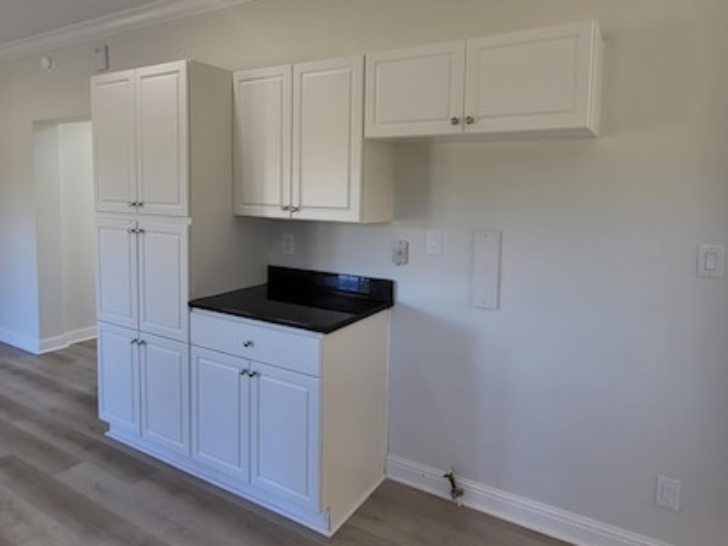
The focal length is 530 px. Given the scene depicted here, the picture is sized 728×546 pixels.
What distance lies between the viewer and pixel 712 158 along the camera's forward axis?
200cm

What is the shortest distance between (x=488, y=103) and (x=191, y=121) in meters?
1.39

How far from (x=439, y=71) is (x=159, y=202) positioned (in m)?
1.51

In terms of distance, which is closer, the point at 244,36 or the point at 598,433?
the point at 598,433

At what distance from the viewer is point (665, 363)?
217cm

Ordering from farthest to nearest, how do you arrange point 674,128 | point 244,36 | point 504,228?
point 244,36, point 504,228, point 674,128

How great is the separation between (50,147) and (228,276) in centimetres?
264

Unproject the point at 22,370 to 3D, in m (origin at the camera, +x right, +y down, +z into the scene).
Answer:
(-2.72, 0.76, 4.11)

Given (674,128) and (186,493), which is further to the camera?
(186,493)

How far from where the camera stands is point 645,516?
2.28 m

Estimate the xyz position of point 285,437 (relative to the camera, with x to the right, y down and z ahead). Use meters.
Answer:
(-0.35, 0.72, 2.39)

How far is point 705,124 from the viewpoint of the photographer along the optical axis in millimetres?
1987

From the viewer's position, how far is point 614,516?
7.67 ft

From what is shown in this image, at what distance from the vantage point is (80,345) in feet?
15.5

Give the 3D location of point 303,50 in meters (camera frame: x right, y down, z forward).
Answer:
(-0.33, -1.20, 2.74)

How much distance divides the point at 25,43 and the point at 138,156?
7.63 ft

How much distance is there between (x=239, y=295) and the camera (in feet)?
9.11

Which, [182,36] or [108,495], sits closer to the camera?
[108,495]

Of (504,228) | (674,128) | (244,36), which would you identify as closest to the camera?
(674,128)

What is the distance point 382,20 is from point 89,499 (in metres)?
2.71

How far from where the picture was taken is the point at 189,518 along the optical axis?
2.45 meters

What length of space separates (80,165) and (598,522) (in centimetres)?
461

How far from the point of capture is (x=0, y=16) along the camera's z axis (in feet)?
11.0
